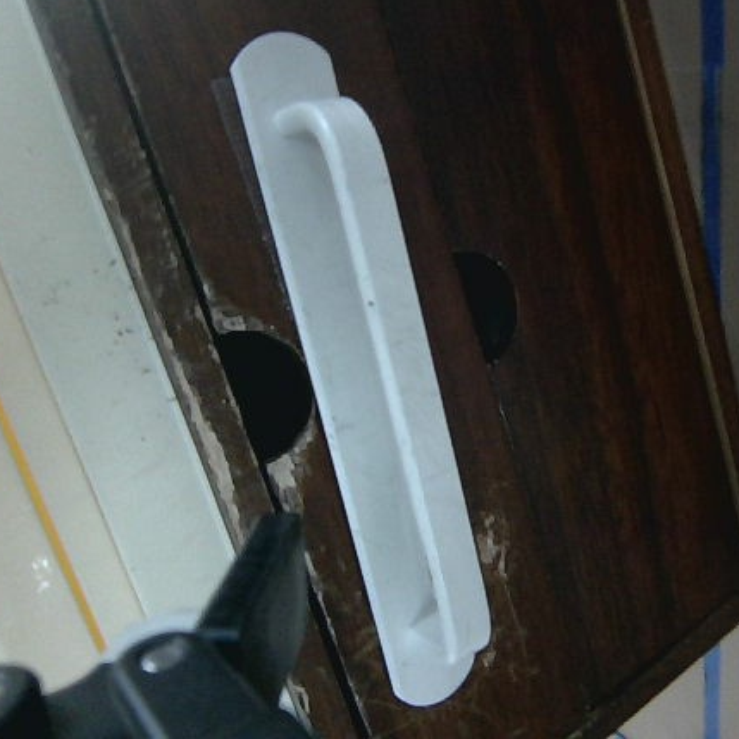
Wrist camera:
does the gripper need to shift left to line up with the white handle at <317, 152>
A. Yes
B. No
A

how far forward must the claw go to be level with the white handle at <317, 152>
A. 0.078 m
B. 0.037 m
A

